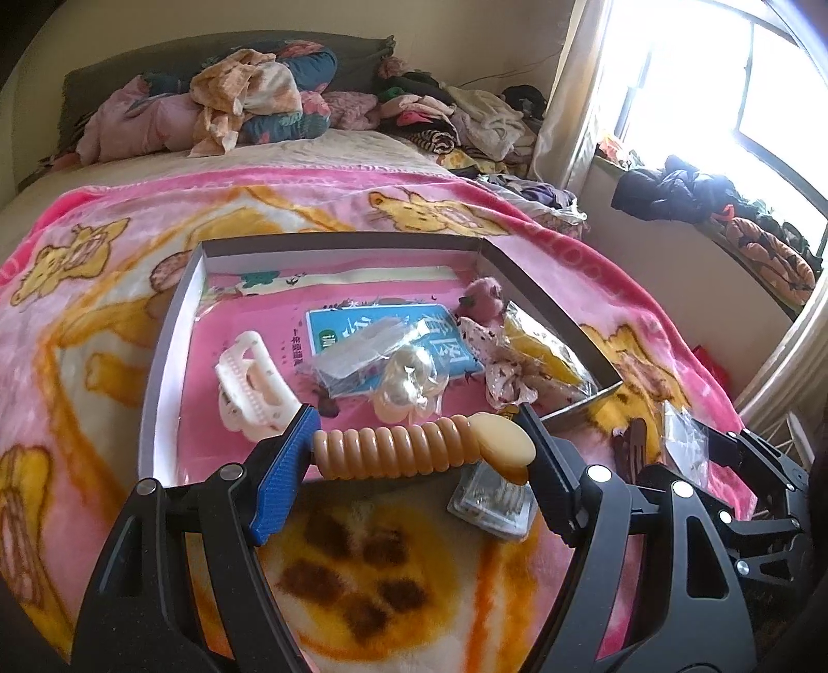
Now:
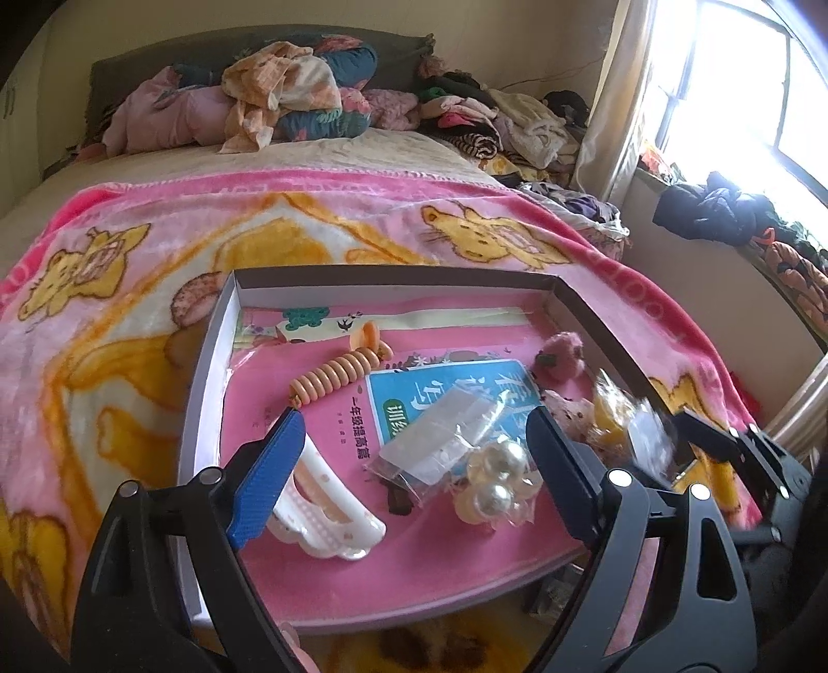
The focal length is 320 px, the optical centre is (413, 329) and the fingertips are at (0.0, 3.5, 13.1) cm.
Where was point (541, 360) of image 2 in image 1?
[463, 302]
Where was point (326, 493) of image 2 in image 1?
[267, 383]
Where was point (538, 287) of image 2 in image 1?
[465, 248]
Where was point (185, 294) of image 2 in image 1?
[161, 268]
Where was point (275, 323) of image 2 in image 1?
[234, 284]
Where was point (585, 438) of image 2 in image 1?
[497, 355]
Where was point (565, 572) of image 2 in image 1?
[476, 470]
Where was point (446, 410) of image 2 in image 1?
[369, 333]
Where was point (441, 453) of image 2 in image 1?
[360, 361]
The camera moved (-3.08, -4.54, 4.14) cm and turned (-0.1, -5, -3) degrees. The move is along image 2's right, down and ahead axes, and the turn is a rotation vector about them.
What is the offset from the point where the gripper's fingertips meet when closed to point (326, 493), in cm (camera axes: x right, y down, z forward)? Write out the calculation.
In image 1: (267, 383)
Lens distortion: too large to triangulate
Estimated depth ≈ 12.0 cm
Right of the camera ≈ -3.7 cm
Down from the camera ≈ 7.0 cm
Offset = (right, down, depth) - fingertips = (-3.7, 7.0, 12.0) - (0.0, 3.5, 13.1) = (-3.7, 3.5, -1.1) cm
Between the fingers? no
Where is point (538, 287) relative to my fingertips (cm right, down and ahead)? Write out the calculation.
In image 1: (465, 248)
Lens distortion: too large to triangulate
Estimated depth ≈ 29.7 cm
Right of the camera ≈ 12.4 cm
Down from the camera ≈ -4.2 cm
Offset = (right, down, depth) - fingertips = (12.4, -4.2, 29.7) - (0.0, 3.5, 13.1) = (12.4, -7.7, 16.6) cm
Between the fingers? no
